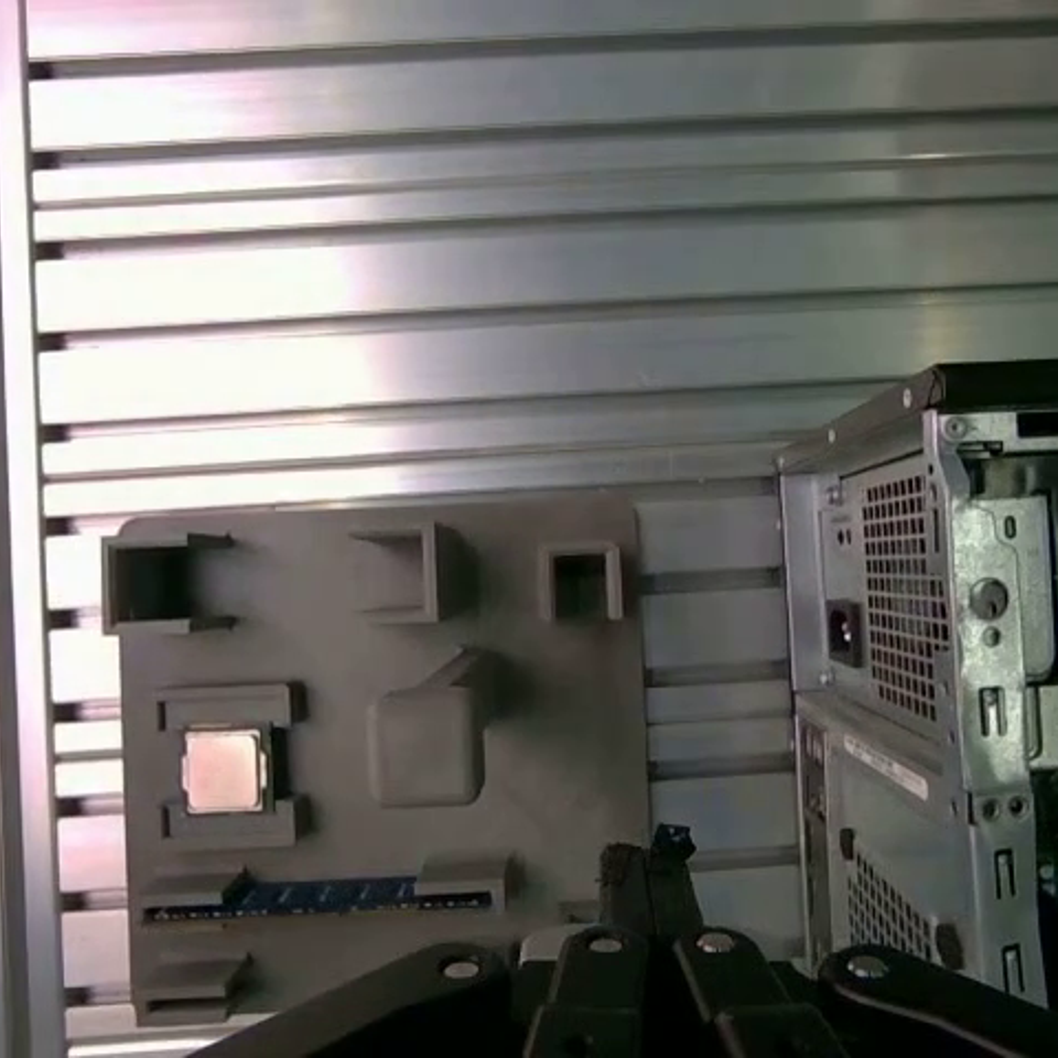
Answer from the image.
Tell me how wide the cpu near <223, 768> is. 35 mm.
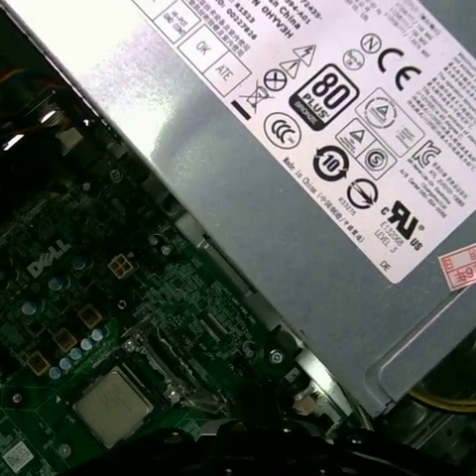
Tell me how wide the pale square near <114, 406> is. 31 mm.
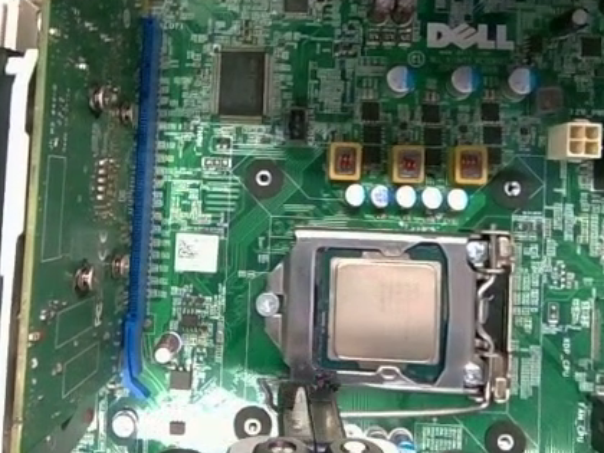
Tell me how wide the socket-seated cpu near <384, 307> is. 32 mm.
